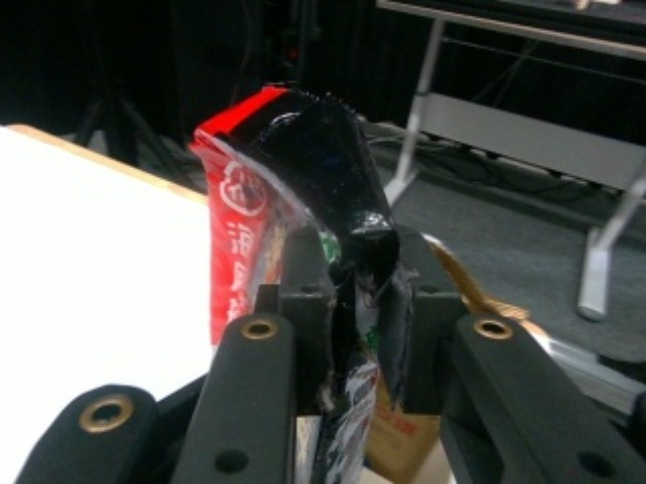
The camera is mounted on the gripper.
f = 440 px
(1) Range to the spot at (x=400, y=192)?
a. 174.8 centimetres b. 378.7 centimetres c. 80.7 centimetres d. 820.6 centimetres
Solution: a
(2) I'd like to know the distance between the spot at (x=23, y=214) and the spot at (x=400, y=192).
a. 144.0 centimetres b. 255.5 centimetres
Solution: a
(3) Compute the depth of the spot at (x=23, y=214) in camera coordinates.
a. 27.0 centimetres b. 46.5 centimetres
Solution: b
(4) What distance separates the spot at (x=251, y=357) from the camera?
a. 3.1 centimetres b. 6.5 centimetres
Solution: b
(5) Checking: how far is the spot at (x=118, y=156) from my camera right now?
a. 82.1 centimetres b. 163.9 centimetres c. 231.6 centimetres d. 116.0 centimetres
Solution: b
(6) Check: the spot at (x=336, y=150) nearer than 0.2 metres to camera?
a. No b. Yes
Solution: b
